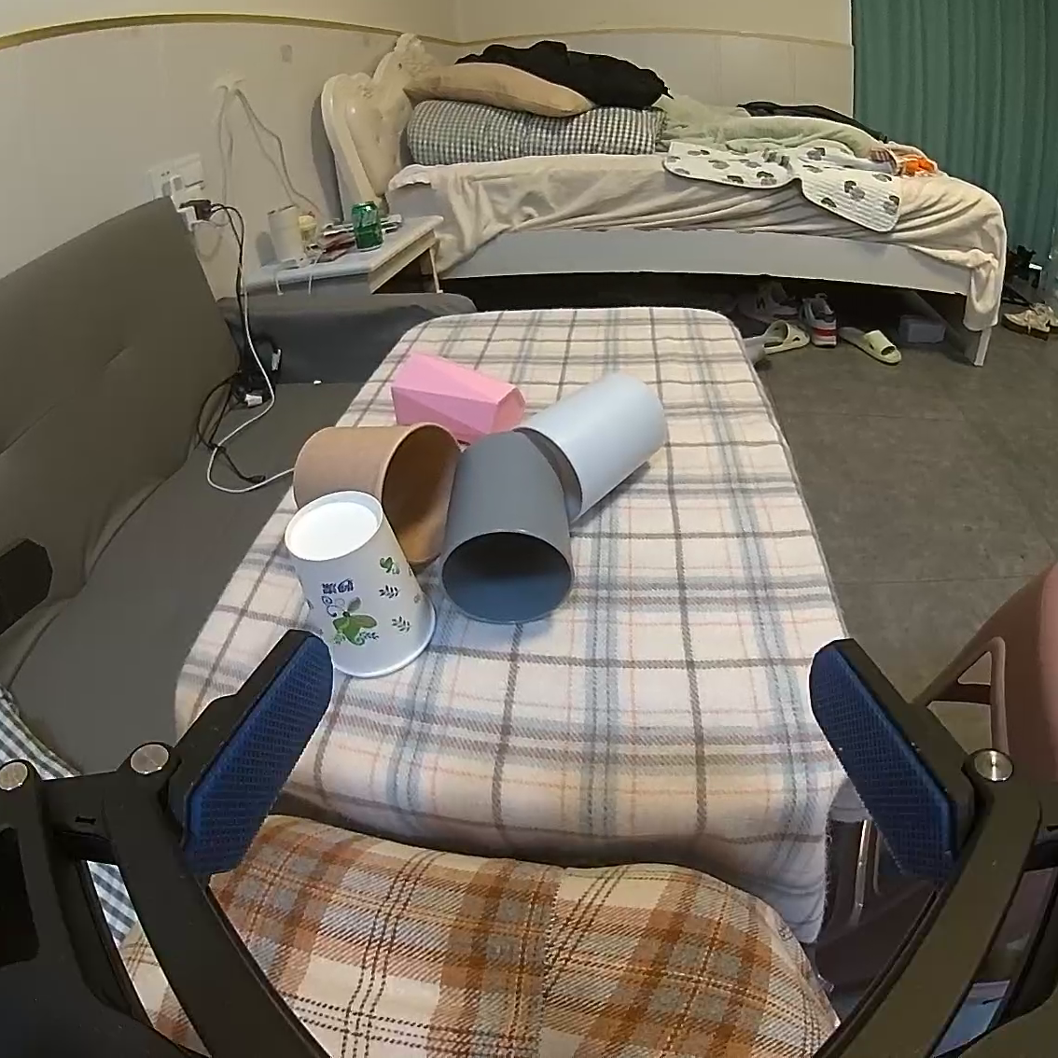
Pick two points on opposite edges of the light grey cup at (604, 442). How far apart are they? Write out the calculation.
Physical size: about 6.7 cm
Opposite edges: (574, 391), (627, 479)
Apparent size = sqrt((627 - 574)^2 + (479 - 391)^2) = 103 px
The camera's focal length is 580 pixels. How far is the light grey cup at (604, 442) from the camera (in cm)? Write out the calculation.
Depth = focal length * physical size / apparent size = 580 * 6.7 / 103 = 37.7 cm
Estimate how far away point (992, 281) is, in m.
1.397
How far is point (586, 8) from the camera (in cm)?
224.3
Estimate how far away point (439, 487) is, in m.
0.386
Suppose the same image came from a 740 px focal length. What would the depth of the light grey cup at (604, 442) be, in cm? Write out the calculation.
Depth = focal length * physical size / apparent size = 740 * 6.7 / 103 = 48.1 cm
